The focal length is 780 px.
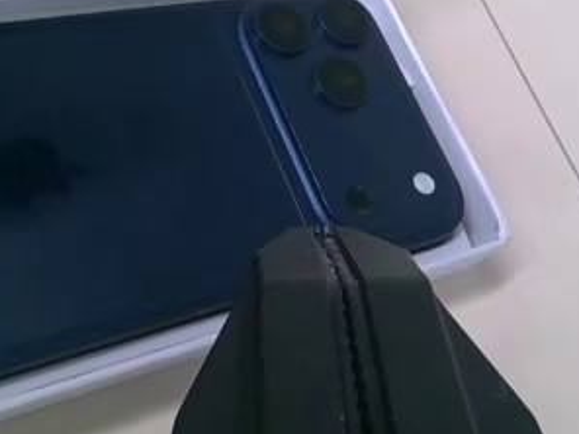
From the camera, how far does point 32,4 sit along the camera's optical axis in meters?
0.190

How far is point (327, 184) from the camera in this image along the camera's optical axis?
0.196 m

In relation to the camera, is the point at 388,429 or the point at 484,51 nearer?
the point at 388,429

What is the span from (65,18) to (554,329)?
0.520 ft

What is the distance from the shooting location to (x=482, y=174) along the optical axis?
23.6 centimetres

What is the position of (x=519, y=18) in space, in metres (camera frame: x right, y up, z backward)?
(0.084, 0.073, -0.283)

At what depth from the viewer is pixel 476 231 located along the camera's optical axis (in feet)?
0.746

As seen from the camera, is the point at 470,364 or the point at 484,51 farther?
the point at 484,51

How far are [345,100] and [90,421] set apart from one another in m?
0.104

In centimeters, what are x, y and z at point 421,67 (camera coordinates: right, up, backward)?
(4.0, 4.5, -23.5)

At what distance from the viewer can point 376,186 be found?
0.202 m

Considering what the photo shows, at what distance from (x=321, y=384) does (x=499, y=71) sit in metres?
0.222

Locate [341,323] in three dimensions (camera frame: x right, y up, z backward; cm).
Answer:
(0.5, -1.0, -7.2)

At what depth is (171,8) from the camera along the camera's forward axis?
0.201 meters

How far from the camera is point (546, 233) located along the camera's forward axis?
240mm

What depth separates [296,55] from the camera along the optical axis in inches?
8.29

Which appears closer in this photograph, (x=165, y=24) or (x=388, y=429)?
(x=388, y=429)

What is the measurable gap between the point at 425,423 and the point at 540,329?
0.564 ft

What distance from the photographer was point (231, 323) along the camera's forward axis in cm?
7.4

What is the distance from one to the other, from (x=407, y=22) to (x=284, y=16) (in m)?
0.064

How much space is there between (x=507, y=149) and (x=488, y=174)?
0.049 ft
